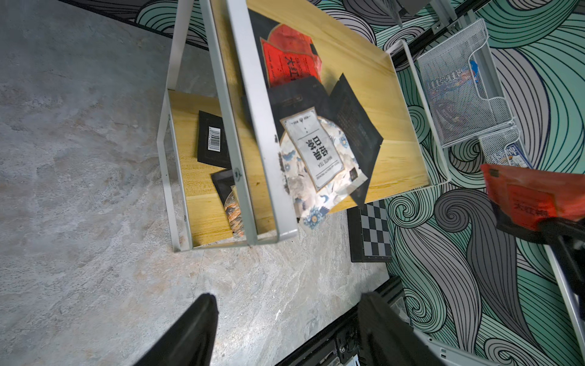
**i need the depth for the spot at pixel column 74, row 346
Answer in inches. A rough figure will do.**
Maybe 11 in.

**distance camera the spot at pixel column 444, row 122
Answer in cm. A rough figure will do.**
I'd say 60 cm.

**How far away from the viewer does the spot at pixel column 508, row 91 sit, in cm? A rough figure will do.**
The camera is 56 cm from the spot at pixel column 508, row 91.

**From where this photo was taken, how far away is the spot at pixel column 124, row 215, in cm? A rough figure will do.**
That's 34 cm.

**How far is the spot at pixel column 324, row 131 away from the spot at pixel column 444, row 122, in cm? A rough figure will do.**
About 64 cm, straight-line.

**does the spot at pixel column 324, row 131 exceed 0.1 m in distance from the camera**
Yes

